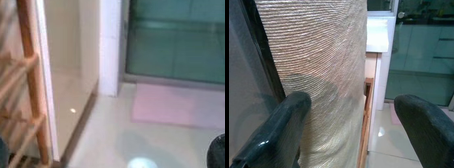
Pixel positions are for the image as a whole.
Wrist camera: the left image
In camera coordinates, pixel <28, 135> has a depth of 78.8 cm.
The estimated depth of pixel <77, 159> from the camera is 105.1 cm.
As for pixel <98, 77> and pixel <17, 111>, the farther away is pixel <98, 77>.
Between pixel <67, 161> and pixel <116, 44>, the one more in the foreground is pixel <67, 161>.
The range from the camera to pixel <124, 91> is 141.7 cm.
